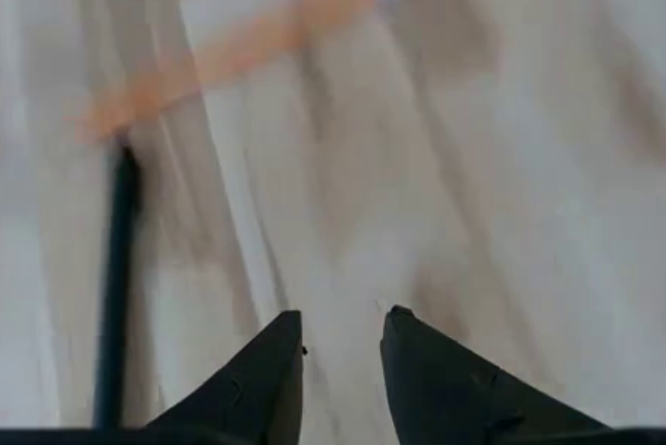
[request] By how much should the gripper move forward to bring its tips level with the long orange pencil at [283, 29] (cm)? Number only.
[reply] 15.1
[request] Aligning with the long orange pencil at [283, 29]. Lateral correction? Vertical correction (cm)?
[reply] 2.1 left, 7.5 up
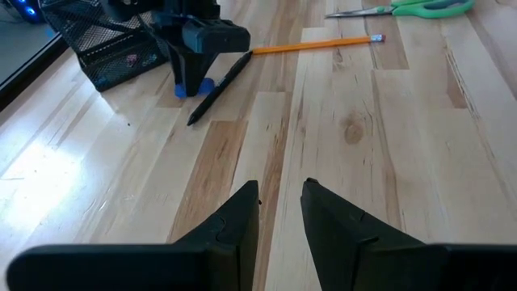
[request] By how much should the gripper move forward to bring its tips level with the dark pen at [243, 61] (cm)? Number only.
[reply] 26.5
[request] Aligning with the small blue eraser at [207, 86]. Lateral correction? Vertical correction (cm)?
[reply] 7.6 left, 1.7 up
